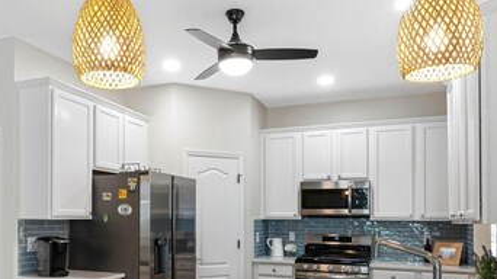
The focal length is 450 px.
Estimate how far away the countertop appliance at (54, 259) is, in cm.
356.1
